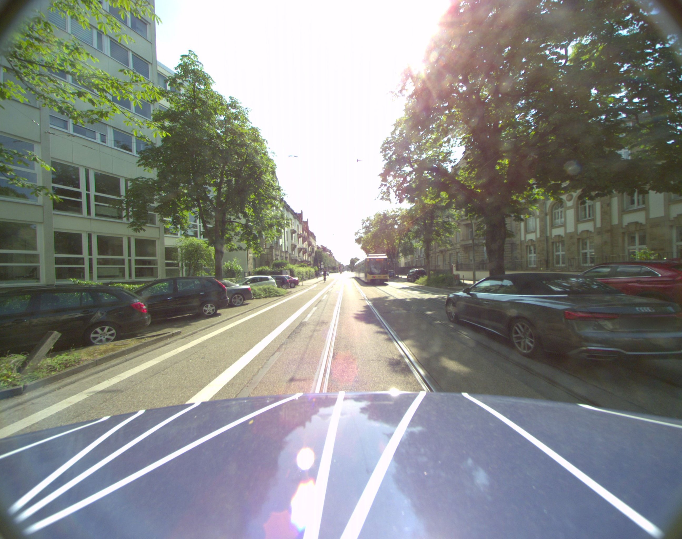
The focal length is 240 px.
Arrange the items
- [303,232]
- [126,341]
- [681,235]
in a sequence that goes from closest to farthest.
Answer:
[126,341] → [681,235] → [303,232]

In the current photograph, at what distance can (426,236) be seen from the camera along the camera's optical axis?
24.4 metres

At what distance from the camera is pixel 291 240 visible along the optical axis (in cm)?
5572

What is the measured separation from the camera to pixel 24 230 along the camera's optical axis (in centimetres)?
1228

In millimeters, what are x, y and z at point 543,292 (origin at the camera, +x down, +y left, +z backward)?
(332, -3280, -3906)

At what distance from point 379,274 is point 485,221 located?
11272 mm

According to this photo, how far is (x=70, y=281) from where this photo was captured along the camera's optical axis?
13190 mm

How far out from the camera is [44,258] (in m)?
11.2

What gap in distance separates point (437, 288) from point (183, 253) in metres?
22.8

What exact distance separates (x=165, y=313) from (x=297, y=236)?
56.6 m

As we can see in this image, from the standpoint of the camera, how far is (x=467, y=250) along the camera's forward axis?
37512 millimetres

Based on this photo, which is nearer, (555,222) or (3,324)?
(3,324)

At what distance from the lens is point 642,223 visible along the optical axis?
15314 millimetres

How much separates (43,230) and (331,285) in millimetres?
20523

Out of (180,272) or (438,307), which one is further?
(180,272)

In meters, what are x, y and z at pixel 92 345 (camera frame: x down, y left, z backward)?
(1.75, 5.94, -5.69)

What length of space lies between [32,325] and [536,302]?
9.61 metres

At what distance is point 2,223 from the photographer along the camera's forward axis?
10226 mm

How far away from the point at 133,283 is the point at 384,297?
52.7ft

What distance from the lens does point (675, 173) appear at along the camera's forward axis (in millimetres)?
7487

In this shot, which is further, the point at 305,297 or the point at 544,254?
the point at 544,254

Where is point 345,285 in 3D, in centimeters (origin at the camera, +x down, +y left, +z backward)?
(147, -32, -2548)

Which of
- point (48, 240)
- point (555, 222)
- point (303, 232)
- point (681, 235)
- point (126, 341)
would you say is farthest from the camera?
point (303, 232)
